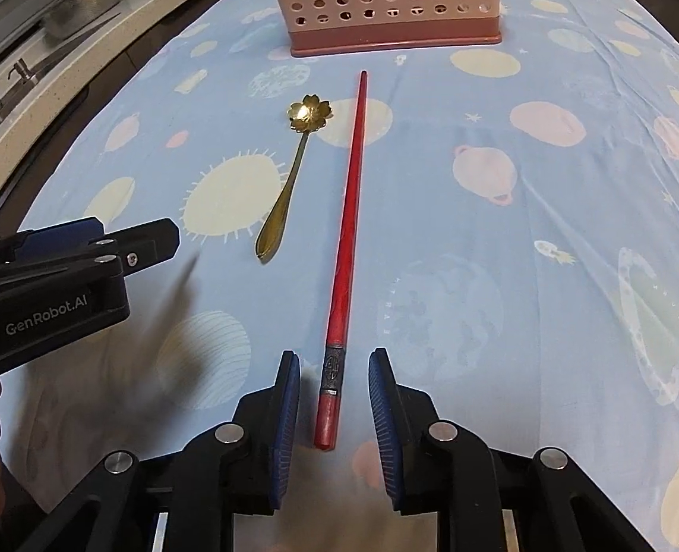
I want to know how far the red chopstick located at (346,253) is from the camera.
0.164 m
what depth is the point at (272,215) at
0.186 m
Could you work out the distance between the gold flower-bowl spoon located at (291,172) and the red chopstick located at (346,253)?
0.066 m
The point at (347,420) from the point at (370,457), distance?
0.017 m
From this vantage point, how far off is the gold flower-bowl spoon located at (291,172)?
0.200 m
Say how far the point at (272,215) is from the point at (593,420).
0.175 m
